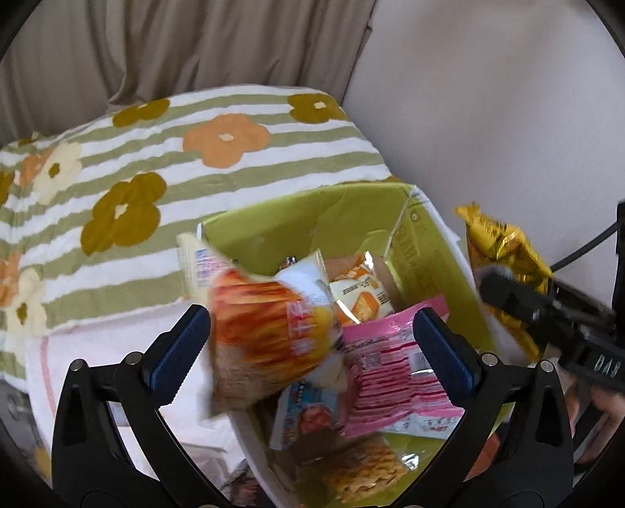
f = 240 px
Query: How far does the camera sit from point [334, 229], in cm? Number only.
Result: 29
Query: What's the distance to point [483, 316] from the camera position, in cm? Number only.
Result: 20
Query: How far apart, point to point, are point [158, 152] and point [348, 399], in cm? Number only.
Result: 83
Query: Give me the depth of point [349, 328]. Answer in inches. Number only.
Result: 8
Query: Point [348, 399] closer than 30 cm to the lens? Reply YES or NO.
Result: YES
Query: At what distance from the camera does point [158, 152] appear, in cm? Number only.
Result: 64
